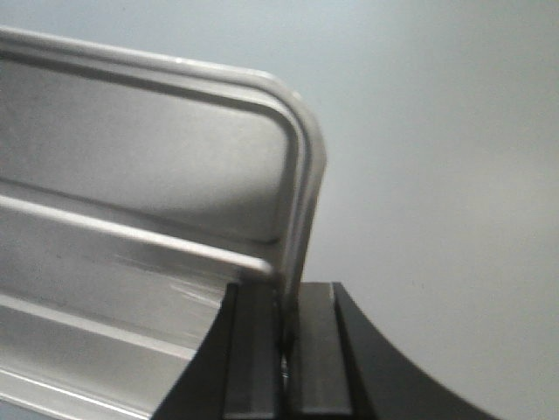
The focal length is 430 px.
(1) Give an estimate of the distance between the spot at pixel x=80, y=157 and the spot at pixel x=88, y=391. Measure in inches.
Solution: My estimate is 3.4 in.
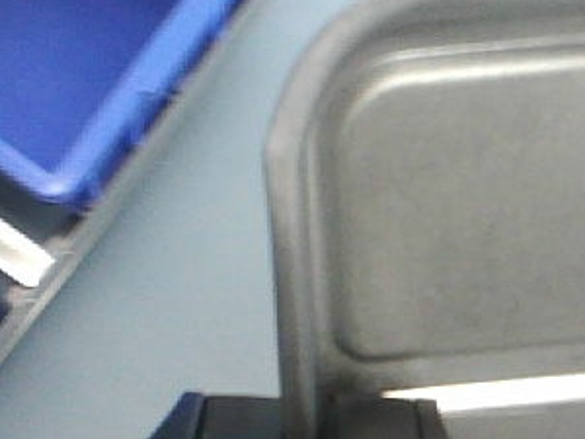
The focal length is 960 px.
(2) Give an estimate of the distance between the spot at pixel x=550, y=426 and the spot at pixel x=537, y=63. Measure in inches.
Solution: My estimate is 2.4 in.
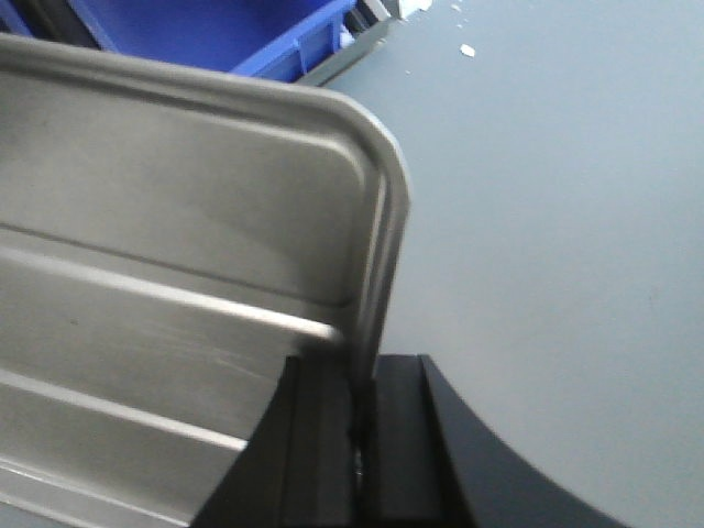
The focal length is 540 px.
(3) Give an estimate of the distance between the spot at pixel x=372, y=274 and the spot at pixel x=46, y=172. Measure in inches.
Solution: My estimate is 3.1 in.
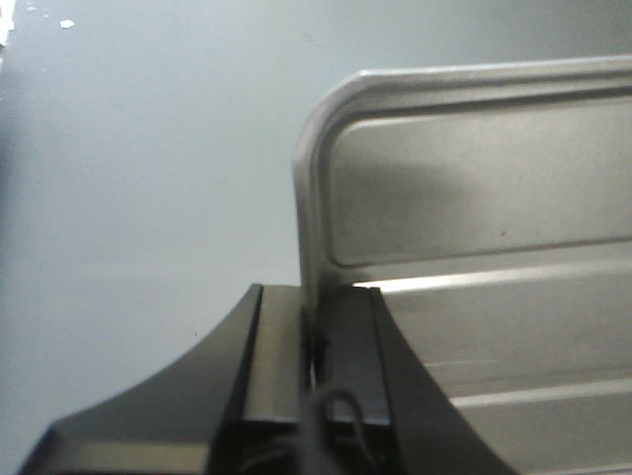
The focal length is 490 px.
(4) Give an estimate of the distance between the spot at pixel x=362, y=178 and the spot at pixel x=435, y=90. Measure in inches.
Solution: My estimate is 1.0 in.
